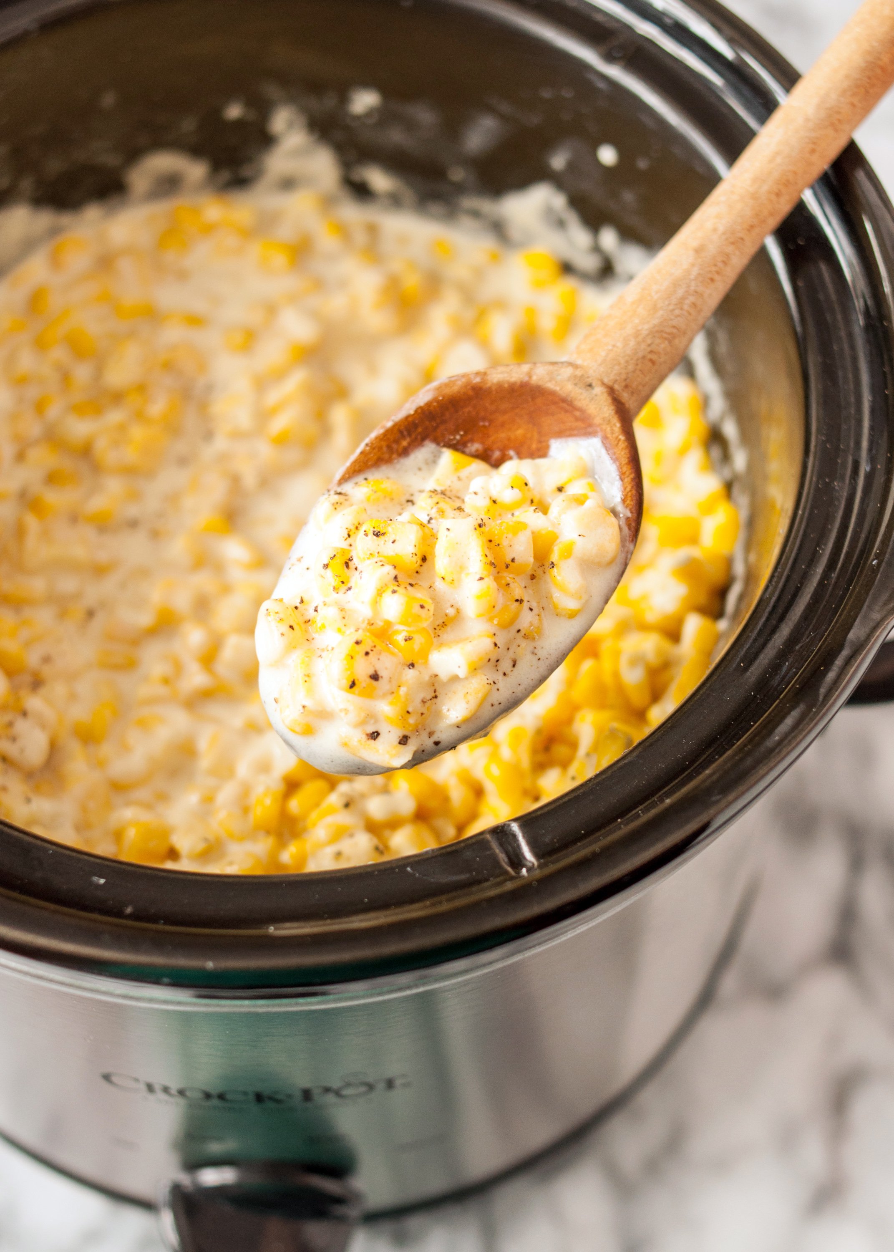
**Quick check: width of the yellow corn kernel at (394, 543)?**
About 0.9 centimetres, judging by the image.

